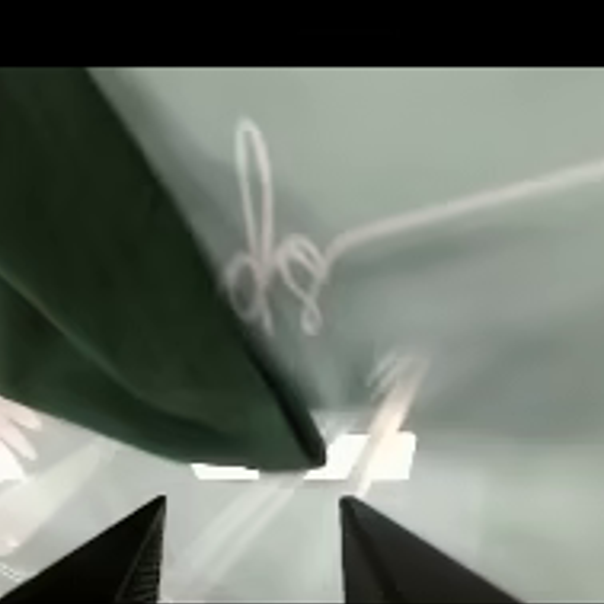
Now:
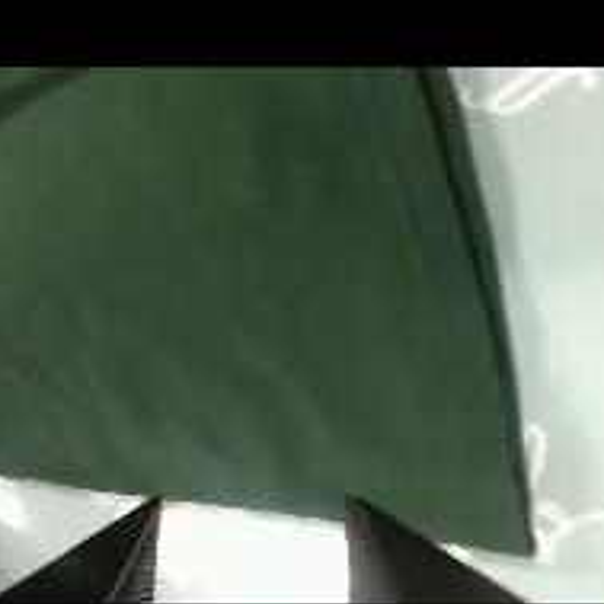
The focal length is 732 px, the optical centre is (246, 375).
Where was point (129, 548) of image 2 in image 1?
on the gripper
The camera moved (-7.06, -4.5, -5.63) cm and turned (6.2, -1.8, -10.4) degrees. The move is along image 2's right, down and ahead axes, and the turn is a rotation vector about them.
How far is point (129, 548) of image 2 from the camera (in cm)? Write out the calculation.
In image 1: it moves with the camera, so can't triangulate
Depth ≈ 15.7 cm
